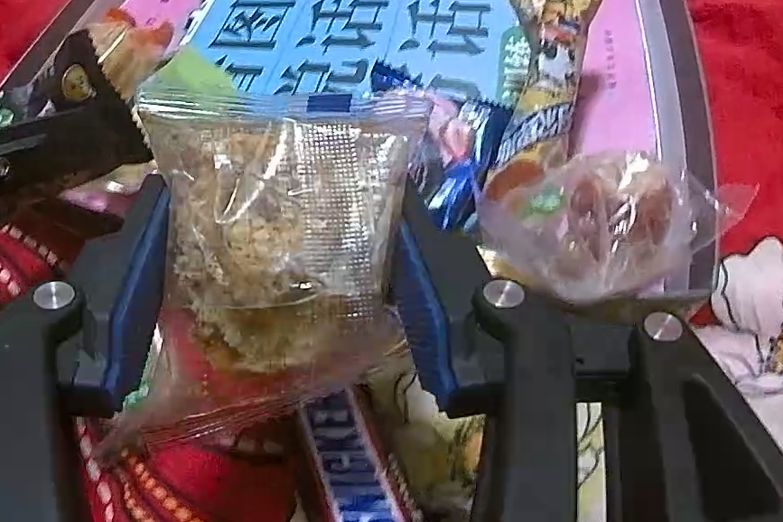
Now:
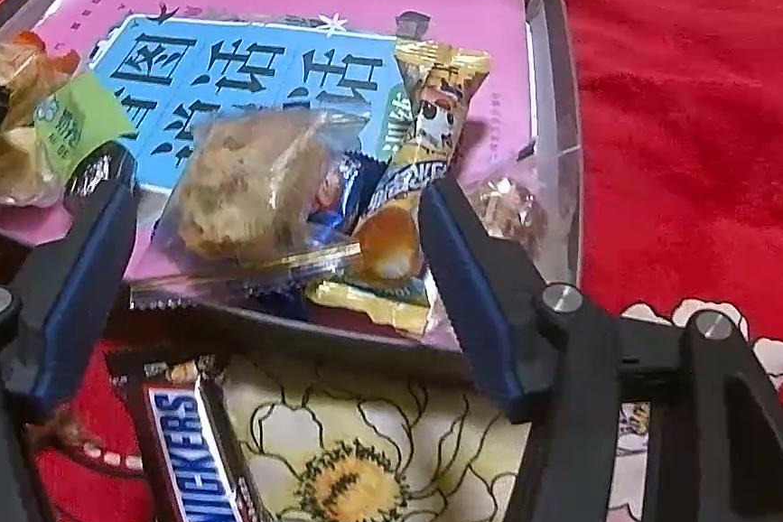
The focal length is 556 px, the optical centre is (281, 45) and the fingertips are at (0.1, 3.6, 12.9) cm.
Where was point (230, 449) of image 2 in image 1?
[377, 423]
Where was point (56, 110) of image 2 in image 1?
[159, 86]
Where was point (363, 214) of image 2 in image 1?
[493, 167]
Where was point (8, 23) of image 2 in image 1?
[94, 3]
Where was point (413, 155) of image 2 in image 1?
[538, 101]
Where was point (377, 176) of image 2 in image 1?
[503, 124]
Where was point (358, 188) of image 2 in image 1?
[489, 136]
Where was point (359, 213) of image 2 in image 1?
[489, 166]
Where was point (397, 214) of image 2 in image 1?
[527, 167]
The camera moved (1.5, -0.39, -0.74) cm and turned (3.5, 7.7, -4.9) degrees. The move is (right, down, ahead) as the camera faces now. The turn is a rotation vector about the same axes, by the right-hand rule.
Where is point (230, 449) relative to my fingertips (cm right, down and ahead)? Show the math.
Same point in image 1: (377, 423)
Lens distortion: too large to triangulate
Depth by eye: about 12.8 cm
Right of the camera: about -1.5 cm
Down from the camera: about 11.6 cm
Offset = (right, down, depth) - fingertips = (-1.5, 11.6, 12.8) - (0.1, 3.6, 12.9) = (-1.6, 8.0, -0.1) cm
If I closed now, would that point be between the fingertips? no
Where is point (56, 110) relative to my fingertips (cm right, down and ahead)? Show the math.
Same point in image 1: (159, 86)
Lens distortion: too large to triangulate
Depth by eye: about 24.0 cm
Right of the camera: about -10.4 cm
Down from the camera: about 3.0 cm
Offset = (right, down, depth) - fingertips = (-10.4, 3.0, 24.0) - (0.1, 3.6, 12.9) = (-10.5, -0.6, 11.1) cm
If I closed now, would that point be between the fingertips? no
